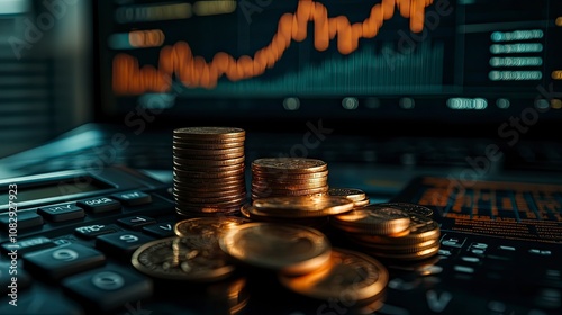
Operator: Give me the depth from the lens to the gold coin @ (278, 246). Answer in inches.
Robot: Approximately 7 in
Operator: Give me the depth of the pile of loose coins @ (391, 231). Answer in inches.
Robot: Approximately 8 in
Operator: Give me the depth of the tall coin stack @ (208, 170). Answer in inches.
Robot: Approximately 9 in
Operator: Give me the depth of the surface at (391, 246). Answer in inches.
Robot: Approximately 8 in
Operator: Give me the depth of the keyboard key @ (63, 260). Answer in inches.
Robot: Approximately 7 in
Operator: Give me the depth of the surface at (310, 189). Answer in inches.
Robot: Approximately 9 in
